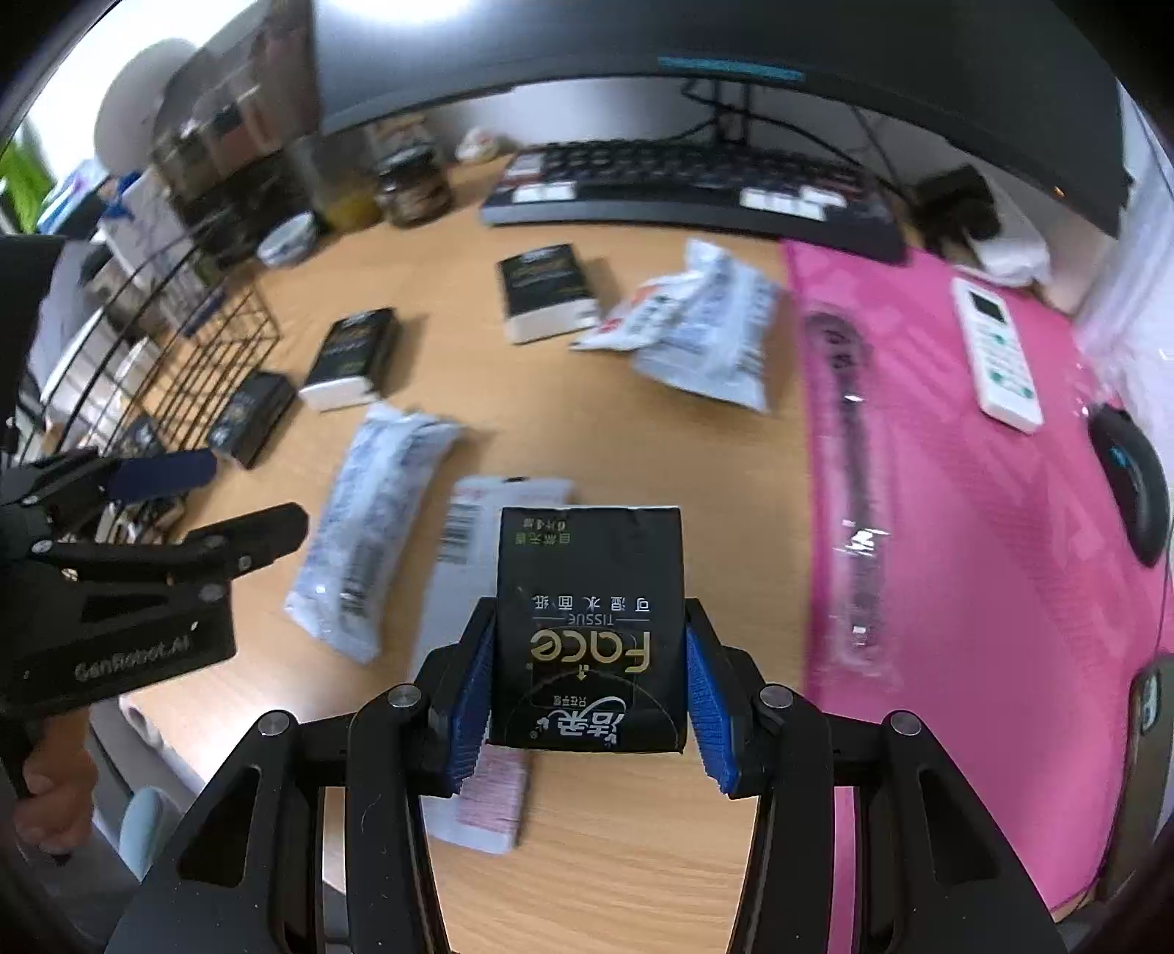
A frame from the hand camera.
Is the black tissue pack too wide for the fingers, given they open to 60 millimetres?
No
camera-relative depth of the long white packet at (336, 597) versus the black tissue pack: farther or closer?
Farther
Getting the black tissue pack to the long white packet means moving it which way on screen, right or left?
Left
